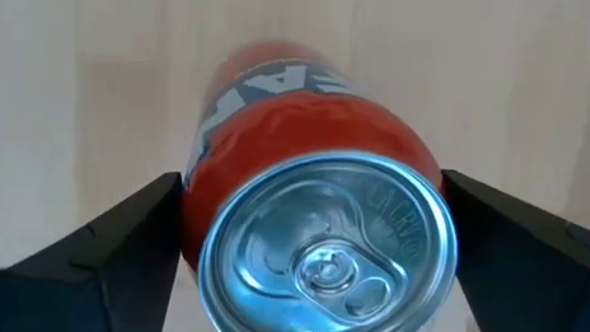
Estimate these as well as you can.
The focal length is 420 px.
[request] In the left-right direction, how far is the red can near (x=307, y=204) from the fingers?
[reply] The arm's lateral step to align the jaws with the red can near (x=307, y=204) is 0.1 inches left.
